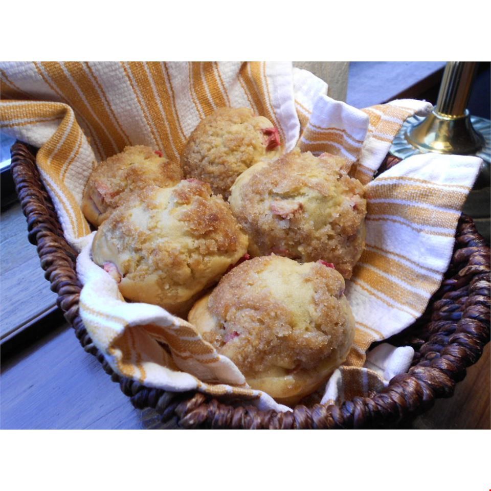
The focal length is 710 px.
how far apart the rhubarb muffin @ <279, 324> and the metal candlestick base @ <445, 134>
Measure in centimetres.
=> 26.2 centimetres.
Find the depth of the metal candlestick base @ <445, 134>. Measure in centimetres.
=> 54.1 centimetres.
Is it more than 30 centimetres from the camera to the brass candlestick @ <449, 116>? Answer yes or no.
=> Yes.
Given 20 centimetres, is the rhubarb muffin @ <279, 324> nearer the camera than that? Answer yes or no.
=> No.
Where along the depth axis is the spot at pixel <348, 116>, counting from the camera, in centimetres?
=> 42.2 centimetres.
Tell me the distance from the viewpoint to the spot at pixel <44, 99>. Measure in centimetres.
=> 42.0 centimetres.
